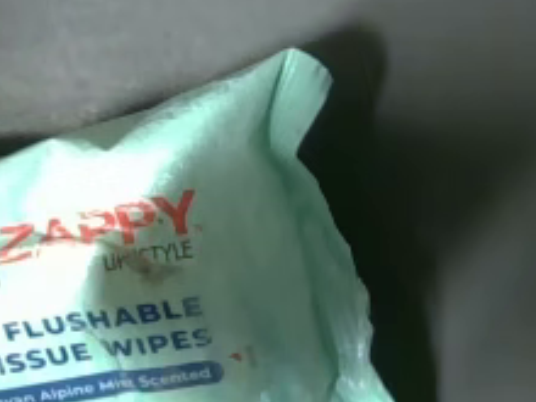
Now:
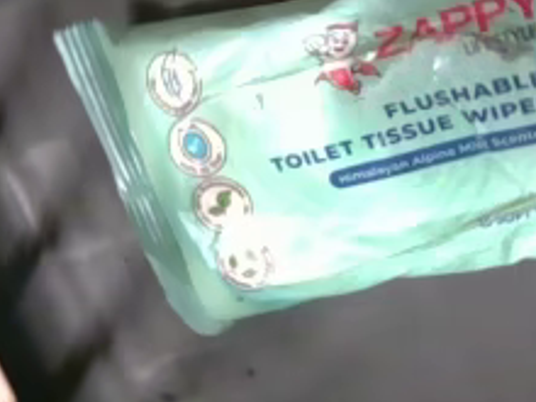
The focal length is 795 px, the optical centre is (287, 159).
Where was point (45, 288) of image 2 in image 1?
out of view
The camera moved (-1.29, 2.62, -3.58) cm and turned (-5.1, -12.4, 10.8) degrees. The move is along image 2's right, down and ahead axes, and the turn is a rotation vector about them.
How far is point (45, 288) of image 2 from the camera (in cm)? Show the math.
Match in image 1: out of view, so can't triangulate
Depth ≈ 22.9 cm
